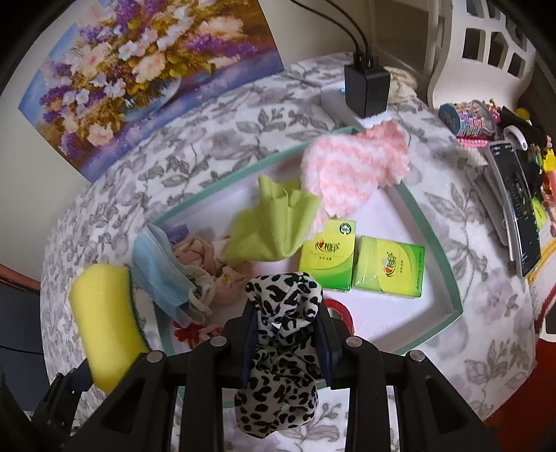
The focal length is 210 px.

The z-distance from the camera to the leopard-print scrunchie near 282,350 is 3.9 inches.
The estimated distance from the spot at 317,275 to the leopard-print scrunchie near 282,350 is 3.6 inches.
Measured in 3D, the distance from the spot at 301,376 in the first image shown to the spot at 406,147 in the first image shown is 8.6 inches.
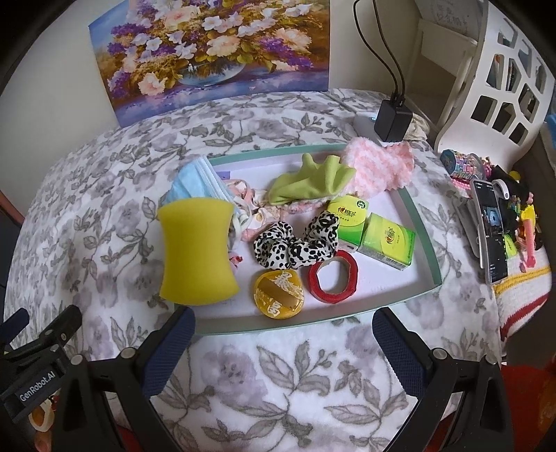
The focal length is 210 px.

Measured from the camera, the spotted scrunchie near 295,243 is 7.9 inches away.
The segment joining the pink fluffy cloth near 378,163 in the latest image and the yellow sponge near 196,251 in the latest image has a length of 9.0 inches.
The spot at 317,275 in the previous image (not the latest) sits 7.1 inches from the camera.
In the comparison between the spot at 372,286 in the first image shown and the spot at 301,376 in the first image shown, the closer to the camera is the spot at 301,376 in the first image shown.
